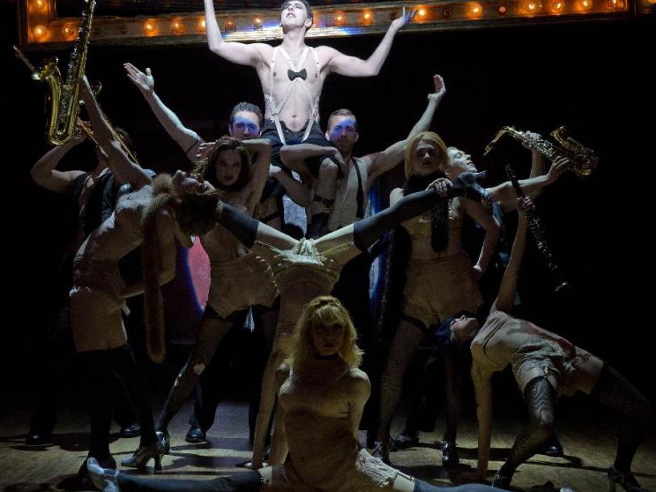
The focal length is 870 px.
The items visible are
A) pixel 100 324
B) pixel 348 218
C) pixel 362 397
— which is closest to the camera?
pixel 362 397

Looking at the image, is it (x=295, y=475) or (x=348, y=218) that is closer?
(x=295, y=475)

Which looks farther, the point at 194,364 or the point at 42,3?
the point at 42,3

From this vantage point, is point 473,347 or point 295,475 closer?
point 295,475

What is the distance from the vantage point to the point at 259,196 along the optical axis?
15.5ft

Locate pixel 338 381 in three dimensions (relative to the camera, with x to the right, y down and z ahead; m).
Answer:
(0.04, 0.51, 3.31)

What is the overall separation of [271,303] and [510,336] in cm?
135

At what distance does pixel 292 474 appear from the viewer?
3384 millimetres

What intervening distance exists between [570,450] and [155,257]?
2607 millimetres

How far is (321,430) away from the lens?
3.31 metres

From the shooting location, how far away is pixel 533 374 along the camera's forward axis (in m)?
3.85

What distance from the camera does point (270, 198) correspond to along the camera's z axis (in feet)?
16.6

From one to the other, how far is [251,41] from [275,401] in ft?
8.56

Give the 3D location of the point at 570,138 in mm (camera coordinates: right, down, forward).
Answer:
(1331, -590, 4819)

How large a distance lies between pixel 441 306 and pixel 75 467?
2.03 m

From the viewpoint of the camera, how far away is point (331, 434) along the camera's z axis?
3317 millimetres

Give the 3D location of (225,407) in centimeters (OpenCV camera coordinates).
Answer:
(-75, 119, 638)

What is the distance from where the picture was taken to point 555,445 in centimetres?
479

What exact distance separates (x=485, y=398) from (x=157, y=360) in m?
1.57

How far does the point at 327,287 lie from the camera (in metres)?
3.99

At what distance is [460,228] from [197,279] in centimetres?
326

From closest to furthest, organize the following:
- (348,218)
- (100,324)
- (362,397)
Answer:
(362,397) → (100,324) → (348,218)

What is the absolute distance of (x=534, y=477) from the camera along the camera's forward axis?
4249 millimetres
